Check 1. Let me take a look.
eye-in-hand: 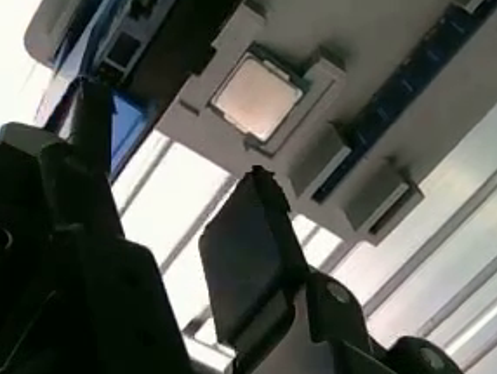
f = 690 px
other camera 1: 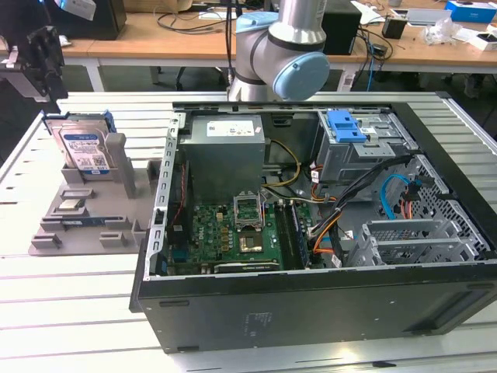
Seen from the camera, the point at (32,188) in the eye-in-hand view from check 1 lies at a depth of 10.6 centimetres.
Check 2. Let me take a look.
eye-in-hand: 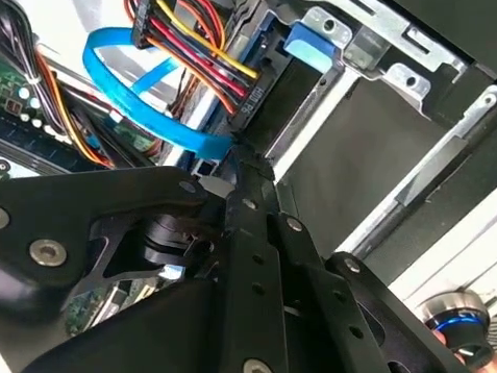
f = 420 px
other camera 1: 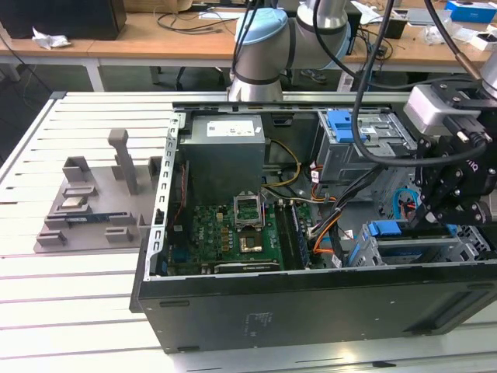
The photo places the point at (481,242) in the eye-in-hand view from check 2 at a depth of 39.5 centimetres.
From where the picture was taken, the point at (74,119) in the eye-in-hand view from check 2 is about 24.8 centimetres away.
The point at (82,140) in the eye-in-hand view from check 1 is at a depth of 12.5 centimetres.
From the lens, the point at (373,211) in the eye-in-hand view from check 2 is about 16.7 centimetres away.
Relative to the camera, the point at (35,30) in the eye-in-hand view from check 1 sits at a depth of 31.1 centimetres.
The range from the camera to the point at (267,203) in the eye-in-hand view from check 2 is 13.2 centimetres.
